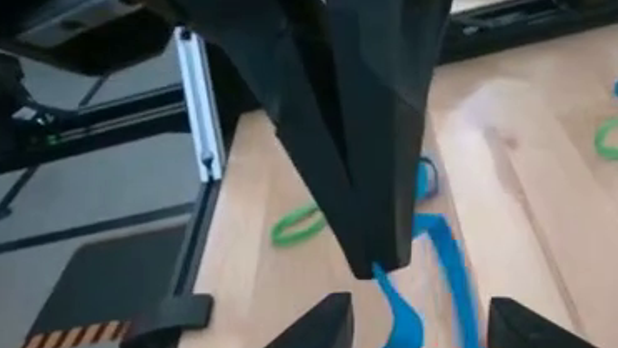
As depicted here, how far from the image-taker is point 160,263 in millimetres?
1723

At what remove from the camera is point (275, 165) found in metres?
0.47

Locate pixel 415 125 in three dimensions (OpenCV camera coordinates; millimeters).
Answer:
(23, -10, 115)

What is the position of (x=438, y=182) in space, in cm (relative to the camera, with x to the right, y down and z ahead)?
(9.4, 0.6, 38.5)

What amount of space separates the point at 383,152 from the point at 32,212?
7.920ft

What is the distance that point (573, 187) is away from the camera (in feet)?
1.11

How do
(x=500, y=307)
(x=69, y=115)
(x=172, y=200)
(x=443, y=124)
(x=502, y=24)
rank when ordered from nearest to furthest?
(x=500, y=307) < (x=443, y=124) < (x=502, y=24) < (x=69, y=115) < (x=172, y=200)

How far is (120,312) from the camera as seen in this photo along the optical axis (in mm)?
1598

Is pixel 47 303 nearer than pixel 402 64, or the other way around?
pixel 402 64

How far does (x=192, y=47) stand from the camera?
1.642 ft

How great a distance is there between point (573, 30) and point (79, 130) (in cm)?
50.6

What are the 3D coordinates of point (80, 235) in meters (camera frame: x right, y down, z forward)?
(-0.797, 0.222, 2.005)

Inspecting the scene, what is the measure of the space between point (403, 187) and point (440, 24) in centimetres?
4.8

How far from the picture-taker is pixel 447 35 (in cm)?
51.8

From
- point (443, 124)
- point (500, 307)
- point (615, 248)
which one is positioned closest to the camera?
point (500, 307)

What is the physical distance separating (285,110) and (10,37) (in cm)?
8.3

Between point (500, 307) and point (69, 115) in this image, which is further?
point (69, 115)

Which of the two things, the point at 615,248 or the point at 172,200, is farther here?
the point at 172,200

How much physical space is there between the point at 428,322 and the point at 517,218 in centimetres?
9.5

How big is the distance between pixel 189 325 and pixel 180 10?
25.9cm

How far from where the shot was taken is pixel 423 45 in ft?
0.40

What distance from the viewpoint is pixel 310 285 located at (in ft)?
1.12

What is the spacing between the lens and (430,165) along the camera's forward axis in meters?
0.40
